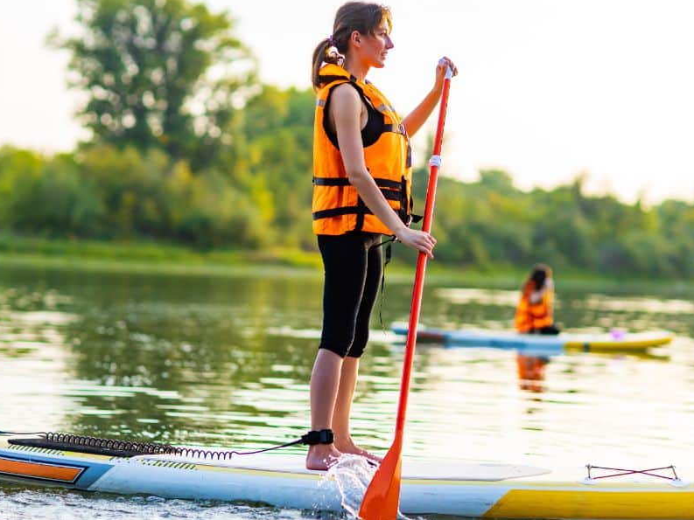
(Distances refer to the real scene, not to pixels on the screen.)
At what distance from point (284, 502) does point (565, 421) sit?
405cm

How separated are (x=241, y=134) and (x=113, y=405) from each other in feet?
194

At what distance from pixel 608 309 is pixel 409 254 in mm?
36935

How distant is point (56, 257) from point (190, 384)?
153 feet

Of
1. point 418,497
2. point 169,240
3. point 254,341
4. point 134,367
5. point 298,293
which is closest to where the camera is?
point 418,497

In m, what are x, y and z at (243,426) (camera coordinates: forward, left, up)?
(8.48, 0.74, -1.20)

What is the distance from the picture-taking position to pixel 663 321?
1047 inches

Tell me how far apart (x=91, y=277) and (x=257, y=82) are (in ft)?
110

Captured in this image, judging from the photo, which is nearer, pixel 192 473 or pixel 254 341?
pixel 192 473

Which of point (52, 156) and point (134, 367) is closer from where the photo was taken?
point (134, 367)

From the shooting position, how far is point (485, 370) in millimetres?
13313

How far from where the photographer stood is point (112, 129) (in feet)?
218

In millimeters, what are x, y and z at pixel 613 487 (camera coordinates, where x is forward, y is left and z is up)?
(5870, -1340, -1143)

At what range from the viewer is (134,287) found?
2945 centimetres

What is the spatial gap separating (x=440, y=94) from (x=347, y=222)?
3.33 feet

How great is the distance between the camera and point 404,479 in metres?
5.90

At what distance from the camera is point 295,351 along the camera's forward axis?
14655 millimetres

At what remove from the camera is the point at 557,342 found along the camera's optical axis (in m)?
16.2

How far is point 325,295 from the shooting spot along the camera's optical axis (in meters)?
5.85

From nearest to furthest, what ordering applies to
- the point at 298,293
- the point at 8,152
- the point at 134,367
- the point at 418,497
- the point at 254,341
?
1. the point at 418,497
2. the point at 134,367
3. the point at 254,341
4. the point at 298,293
5. the point at 8,152

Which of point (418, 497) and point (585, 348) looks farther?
point (585, 348)

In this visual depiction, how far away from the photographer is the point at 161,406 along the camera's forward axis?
9.41 metres

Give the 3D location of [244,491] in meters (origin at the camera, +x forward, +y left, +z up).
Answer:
(5.93, 0.52, -1.17)
